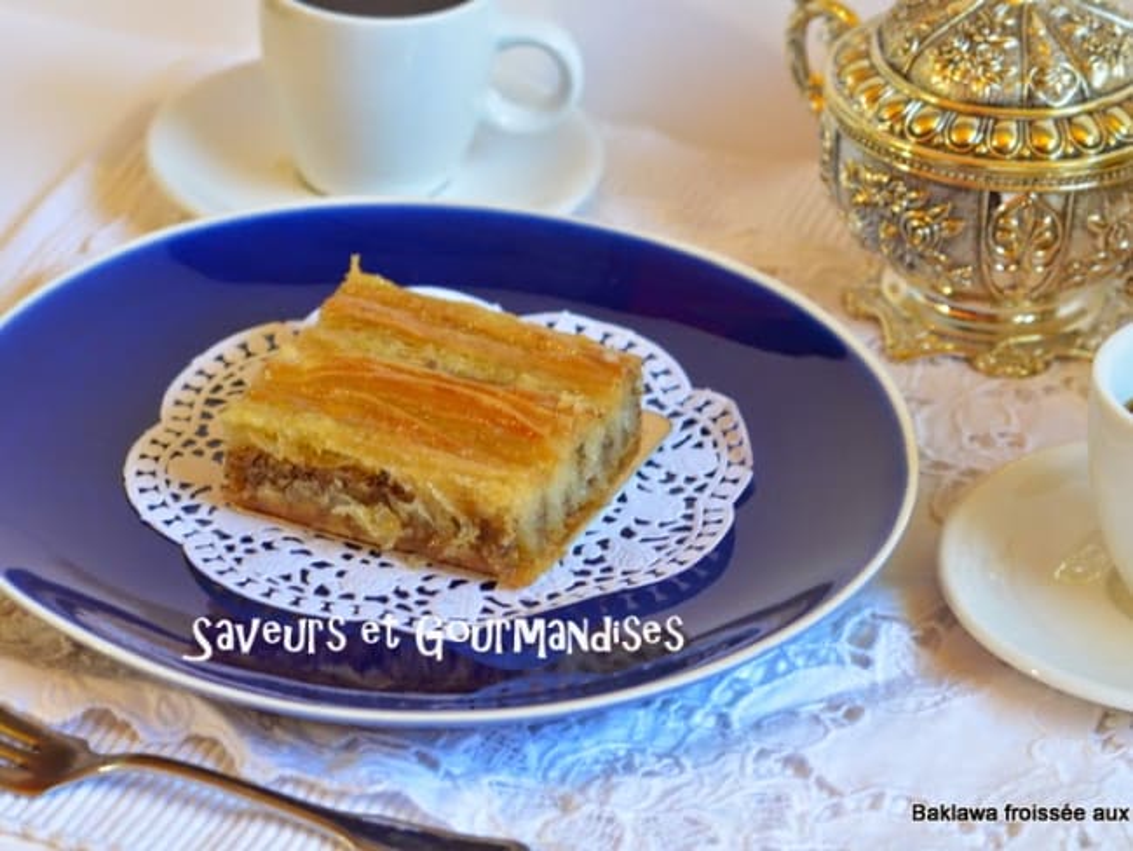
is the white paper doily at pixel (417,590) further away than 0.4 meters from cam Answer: Yep
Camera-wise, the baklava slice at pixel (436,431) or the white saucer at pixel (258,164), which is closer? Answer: The baklava slice
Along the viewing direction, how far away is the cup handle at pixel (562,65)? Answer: 0.650 meters
